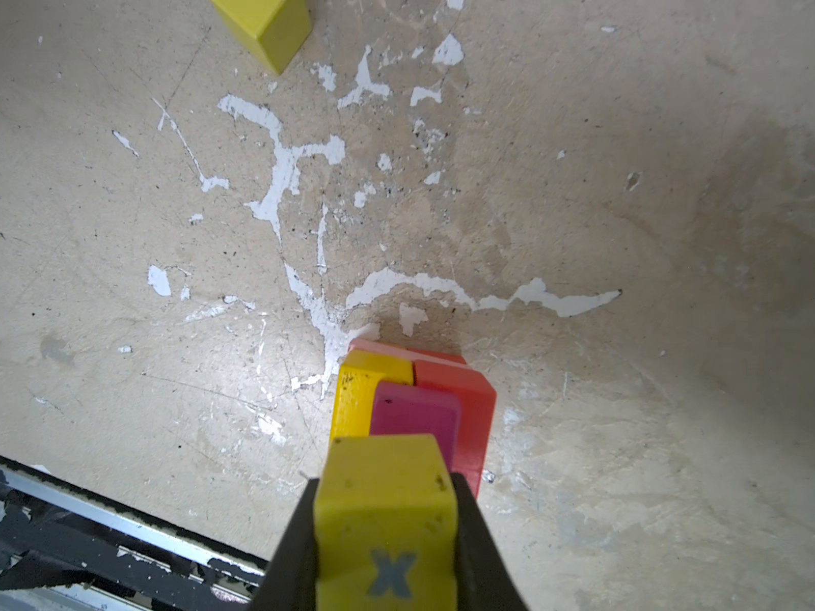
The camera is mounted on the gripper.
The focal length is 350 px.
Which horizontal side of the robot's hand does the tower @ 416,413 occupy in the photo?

right

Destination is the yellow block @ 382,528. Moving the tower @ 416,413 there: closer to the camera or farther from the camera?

closer

